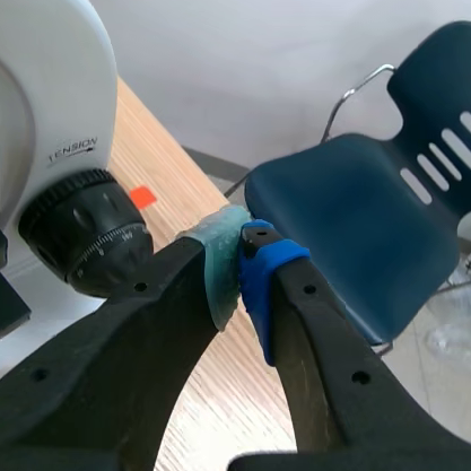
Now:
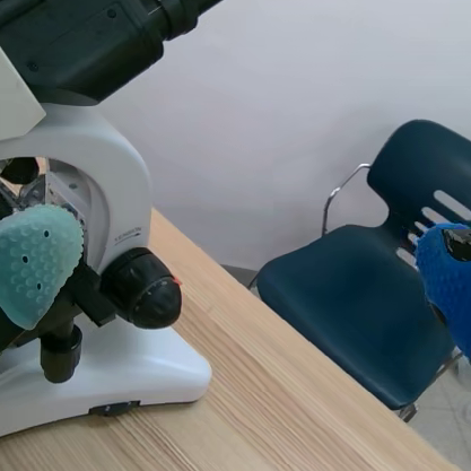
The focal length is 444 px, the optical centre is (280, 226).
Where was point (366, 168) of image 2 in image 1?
[389, 71]
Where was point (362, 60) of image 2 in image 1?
out of view
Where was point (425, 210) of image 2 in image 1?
[445, 132]
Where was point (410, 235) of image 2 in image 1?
[420, 156]
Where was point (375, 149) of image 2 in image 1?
[402, 50]
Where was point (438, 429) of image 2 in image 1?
[399, 351]
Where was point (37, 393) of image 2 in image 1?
out of view
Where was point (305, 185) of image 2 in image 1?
[313, 79]
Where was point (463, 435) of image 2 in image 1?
[422, 359]
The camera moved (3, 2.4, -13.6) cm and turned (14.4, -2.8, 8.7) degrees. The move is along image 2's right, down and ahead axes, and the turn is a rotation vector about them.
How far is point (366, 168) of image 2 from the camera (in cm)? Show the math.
Same point in image 1: (389, 71)
Lens distortion: small
With the camera's turn undone = (389, 71) rotated by (-14.4, 2.8, -8.7) degrees = (390, 172)
Parallax in x = 390 - 366 = 24 px
Pixels from centre = 390 - 280 = 110 px
Depth = (focal length * move right - pixels from centre * move ahead) / parallax = (444 * 3 - 110 * (-13.6)) / 24 = (1332 - (-1496)) / 24 = 2828 / 24 = 117.8 cm
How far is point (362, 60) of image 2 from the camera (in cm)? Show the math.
Same point in image 1: out of view, so can't triangulate
Estimated depth ≈ 108.6 cm
